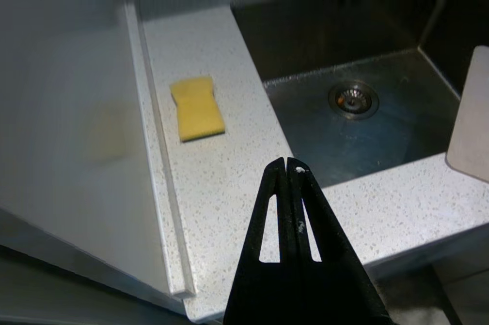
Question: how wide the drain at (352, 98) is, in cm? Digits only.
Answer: 11.4

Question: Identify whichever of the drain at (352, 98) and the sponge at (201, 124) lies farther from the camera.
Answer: drain

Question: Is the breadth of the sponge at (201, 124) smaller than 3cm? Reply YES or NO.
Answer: NO.

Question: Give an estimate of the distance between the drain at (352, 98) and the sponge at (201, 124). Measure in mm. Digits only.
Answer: 443

